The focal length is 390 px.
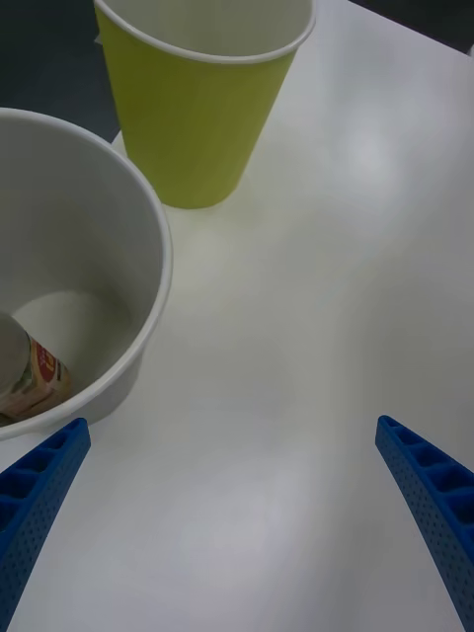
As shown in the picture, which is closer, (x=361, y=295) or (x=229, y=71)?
(x=229, y=71)

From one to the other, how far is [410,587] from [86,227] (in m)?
0.482

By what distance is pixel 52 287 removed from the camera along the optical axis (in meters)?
0.433

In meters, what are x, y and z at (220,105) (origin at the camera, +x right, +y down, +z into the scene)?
(-0.014, -0.195, 0.353)

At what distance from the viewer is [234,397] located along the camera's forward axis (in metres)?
0.440

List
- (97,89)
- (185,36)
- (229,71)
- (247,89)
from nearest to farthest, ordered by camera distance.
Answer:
(229,71) < (247,89) < (185,36) < (97,89)

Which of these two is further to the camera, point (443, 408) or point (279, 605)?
point (443, 408)

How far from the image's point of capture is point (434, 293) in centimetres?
54.8

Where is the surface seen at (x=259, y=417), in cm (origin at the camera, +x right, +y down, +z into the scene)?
(2.7, 11.1, 43.7)

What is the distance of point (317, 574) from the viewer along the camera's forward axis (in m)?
0.390

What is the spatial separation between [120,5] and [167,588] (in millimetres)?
578

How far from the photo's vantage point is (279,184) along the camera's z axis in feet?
1.868

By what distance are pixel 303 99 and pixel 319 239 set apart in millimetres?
277

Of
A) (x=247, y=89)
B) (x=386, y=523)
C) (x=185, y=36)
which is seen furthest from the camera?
(x=185, y=36)

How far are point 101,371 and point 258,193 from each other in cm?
32.7

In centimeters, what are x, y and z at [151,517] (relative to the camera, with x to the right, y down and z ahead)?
(-8.3, 19.8, 38.2)

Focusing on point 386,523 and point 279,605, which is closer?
point 279,605

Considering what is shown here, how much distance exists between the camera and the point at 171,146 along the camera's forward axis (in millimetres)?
409

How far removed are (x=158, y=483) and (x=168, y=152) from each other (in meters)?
0.349

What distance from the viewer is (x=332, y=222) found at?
0.561m

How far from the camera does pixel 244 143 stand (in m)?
0.433

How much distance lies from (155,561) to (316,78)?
2.476 feet

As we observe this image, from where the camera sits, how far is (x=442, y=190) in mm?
629
